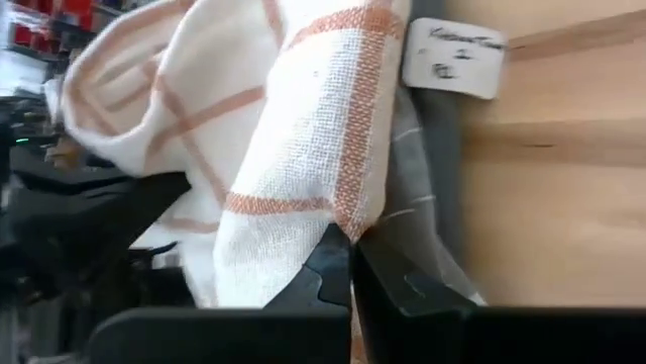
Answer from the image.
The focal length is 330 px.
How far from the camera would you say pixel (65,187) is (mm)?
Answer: 167
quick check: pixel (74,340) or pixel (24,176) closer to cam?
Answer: pixel (24,176)
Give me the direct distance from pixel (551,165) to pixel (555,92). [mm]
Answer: 35
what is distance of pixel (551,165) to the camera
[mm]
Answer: 152
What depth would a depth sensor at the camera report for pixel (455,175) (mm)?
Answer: 152
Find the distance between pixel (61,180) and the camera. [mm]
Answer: 166
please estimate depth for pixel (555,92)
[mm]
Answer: 153
